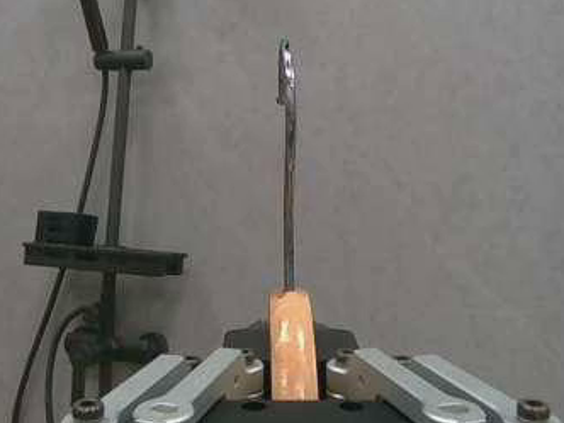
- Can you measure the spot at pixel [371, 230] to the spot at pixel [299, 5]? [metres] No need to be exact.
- 0.41 m
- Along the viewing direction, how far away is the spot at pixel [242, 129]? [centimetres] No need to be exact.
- 119 cm
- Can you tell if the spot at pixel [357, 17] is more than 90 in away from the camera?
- no
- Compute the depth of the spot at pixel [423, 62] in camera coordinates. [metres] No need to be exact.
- 1.10 m
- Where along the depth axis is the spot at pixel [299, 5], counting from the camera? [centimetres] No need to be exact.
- 116 cm
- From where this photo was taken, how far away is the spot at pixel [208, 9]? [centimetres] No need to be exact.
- 121 cm
